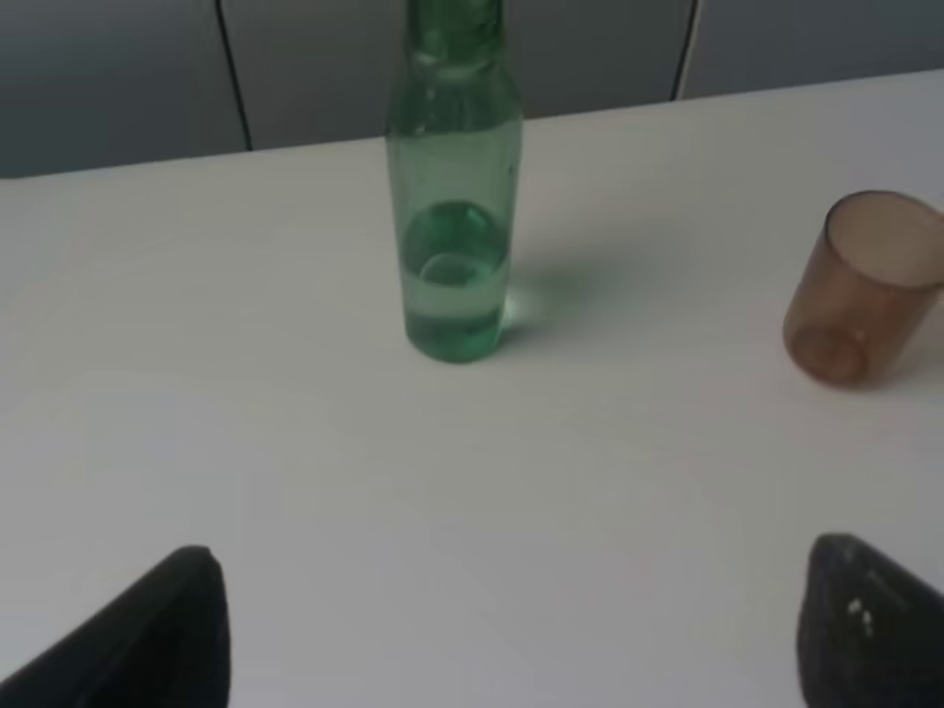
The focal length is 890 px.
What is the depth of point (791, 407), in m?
0.511
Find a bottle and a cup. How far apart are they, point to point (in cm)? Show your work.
Bottle: at (453, 207), depth ≈ 43.2 cm
Cup: at (863, 288), depth ≈ 45.4 cm
Offset in the image plane ≈ 20.9 cm
Depth offset = 45.4 − 43.2 = 2.2 cm
Distance = √(offset in the image plane² + depth offset²) = √(20.9² + 2.2²) = 21.0 cm
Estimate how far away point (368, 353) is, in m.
0.526
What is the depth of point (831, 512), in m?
0.472
